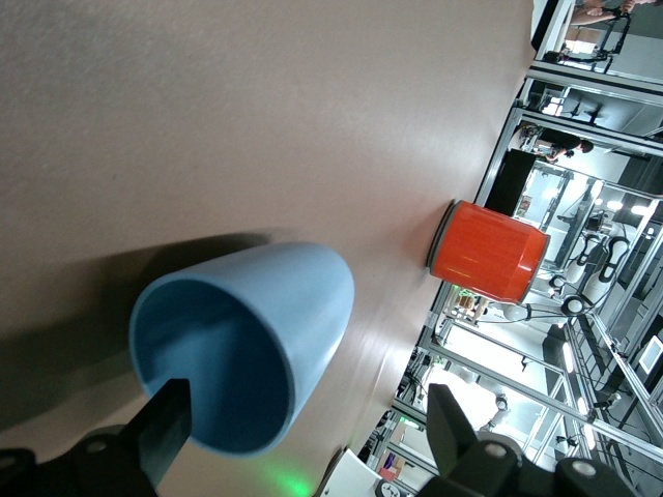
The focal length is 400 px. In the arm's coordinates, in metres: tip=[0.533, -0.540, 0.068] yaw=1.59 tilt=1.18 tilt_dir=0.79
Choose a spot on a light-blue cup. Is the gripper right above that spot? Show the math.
Light-blue cup: at (247, 323)
Going straight down, the gripper lands at: (195, 338)
Gap right in the picture ~ 0.026 m
Gap up in the picture ~ -0.016 m (measured parallel to the ground, though from here the point appears above the landing spot)
Picture right, in the arm's axes = (cos(yaw), sin(yaw)) = (cos(1.59), sin(1.59)) = (-0.019, 1.000)
Picture up, in the arm's axes = (-sin(yaw), cos(yaw)) = (-1.000, -0.019)
Move = gap right * picture right + gap up * picture up = 0.026 * (-0.019, 1.000) + (-0.016) * (-1.000, -0.019) = (0.016, 0.026) m
New position = tip + move = (0.533, -0.540) + (0.016, 0.026) = (0.549, -0.514) m
Distance to move = sqrt(0.016**2 + 0.026**2) = 0.031 m
Lined up (within 0.02 m)? 0.031 >= 0.02, so no
